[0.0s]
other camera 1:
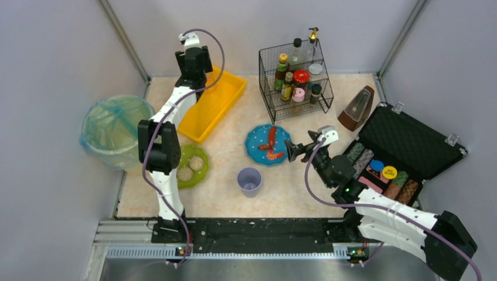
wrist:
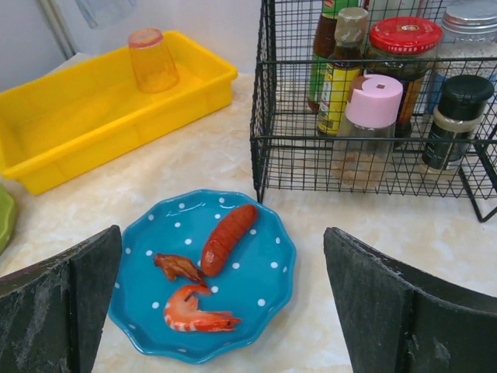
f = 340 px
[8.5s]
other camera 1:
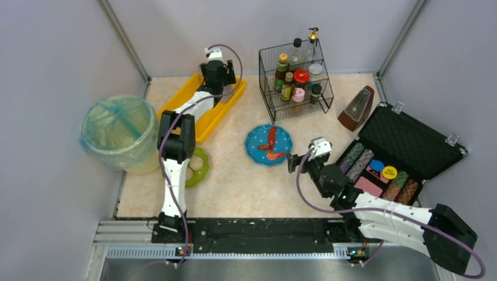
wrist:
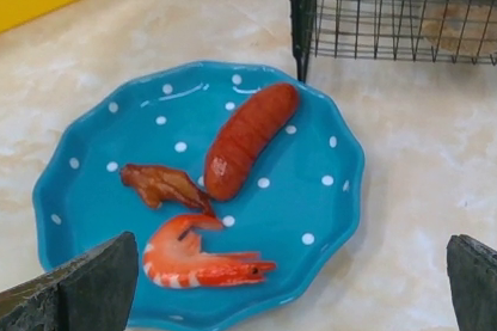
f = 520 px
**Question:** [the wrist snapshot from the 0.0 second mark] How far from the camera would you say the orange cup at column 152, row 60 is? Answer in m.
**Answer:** Around 0.596 m.

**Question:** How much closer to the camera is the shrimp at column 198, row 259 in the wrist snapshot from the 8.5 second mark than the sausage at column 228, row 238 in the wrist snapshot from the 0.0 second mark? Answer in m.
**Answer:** 0.069 m.

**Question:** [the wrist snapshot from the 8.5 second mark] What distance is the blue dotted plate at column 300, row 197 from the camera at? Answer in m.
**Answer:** Around 0.317 m.

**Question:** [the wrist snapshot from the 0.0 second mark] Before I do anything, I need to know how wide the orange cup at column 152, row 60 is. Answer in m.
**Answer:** Around 0.071 m.

